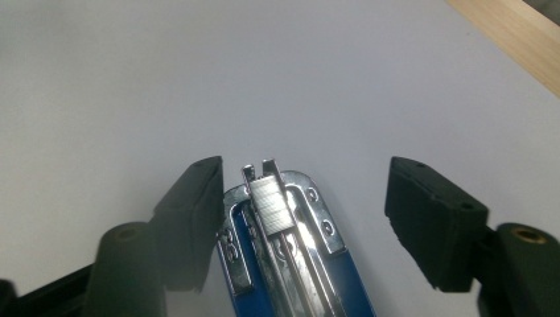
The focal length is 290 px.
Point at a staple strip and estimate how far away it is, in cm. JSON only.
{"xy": [271, 201], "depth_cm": 11.8}
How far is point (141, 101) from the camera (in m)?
0.189
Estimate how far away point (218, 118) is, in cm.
18.2
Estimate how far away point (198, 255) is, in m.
0.073
